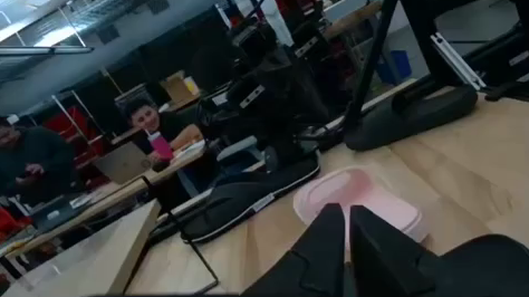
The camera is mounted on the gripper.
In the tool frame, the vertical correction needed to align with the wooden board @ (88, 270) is 0.16 m down.
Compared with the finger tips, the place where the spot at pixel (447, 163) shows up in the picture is higher.
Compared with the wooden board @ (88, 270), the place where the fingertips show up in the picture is higher.
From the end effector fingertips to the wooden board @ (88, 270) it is 0.33 m.
